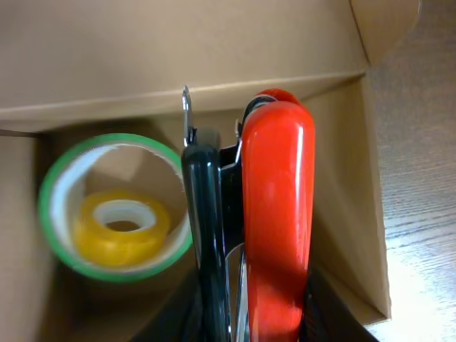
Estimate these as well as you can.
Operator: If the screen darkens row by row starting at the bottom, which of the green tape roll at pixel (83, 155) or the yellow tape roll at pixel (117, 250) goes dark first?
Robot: The yellow tape roll.
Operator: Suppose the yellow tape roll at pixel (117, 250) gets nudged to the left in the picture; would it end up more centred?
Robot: No.
